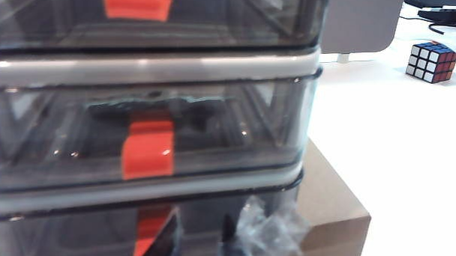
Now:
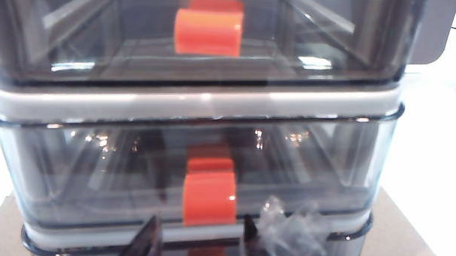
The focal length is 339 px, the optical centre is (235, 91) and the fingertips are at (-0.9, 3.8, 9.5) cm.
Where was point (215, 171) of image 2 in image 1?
[154, 132]
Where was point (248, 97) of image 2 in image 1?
[182, 62]
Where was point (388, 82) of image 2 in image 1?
[305, 47]
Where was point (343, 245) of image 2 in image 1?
[280, 196]
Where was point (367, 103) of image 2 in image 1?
[287, 65]
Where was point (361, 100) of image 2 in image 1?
[281, 63]
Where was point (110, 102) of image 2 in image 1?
[52, 68]
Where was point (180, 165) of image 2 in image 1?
[125, 130]
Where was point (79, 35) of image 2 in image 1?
[25, 13]
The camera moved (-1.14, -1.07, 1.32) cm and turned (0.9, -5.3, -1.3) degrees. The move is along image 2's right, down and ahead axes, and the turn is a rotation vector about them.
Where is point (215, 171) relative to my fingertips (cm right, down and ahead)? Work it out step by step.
In image 1: (154, 132)
Lens distortion: small
Corrected for the turn = (154, 132) rotated by (-0.9, 5.3, 1.3) degrees = (185, 135)
Shift in y = 135 - 171 = -36 px
Pixels from centre = 135 - 91 = 44 px
Depth = (focal length * move down - pixels from centre * move ahead) / shift = (339 * (-1.07) - 44 * 1.32) / (-36) = (-362.73 - 58.08) / (-36) = -420.81 / (-36) = 11.7 cm
Right of the camera = (x - centre x) * depth / focal length = (215 - 235) * 11.7 / 339 = -0.7 cm
Down from the camera = (y - centre y) * depth / focal length = (171 - 91) * 11.7 / 339 = 2.8 cm
Offset = (right, down, depth) - fingertips = (-0.7, 2.8, 11.7) - (-0.9, 3.8, 9.5) = (0.2, -1.0, 2.2) cm
Between the fingers? no
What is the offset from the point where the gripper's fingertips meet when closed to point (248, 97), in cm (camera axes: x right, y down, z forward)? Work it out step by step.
In image 1: (182, 62)
Lens distortion: small
Corrected for the turn = (182, 62) rotated by (-0.9, 5.3, 1.3) degrees = (214, 67)
Shift in x = 214 - 248 = -34 px
Pixels from centre = 214 - 235 = -21 px
Depth = (focal length * move right - pixels from centre * move ahead) / shift = (339 * (-1.14) - (-21) * 1.32) / (-34) = (-386.46 - (-27.72)) / (-34) = -358.74 / (-34) = 10.6 cm
Right of the camera = (x - centre x) * depth / focal length = (248 - 235) * 10.6 / 339 = 0.4 cm
Down from the camera = (y - centre y) * depth / focal length = (97 - 91) * 10.6 / 339 = 0.2 cm
Offset = (right, down, depth) - fingertips = (0.4, 0.2, 10.6) - (-0.9, 3.8, 9.5) = (1.3, -3.6, 1.1) cm
Between the fingers? no
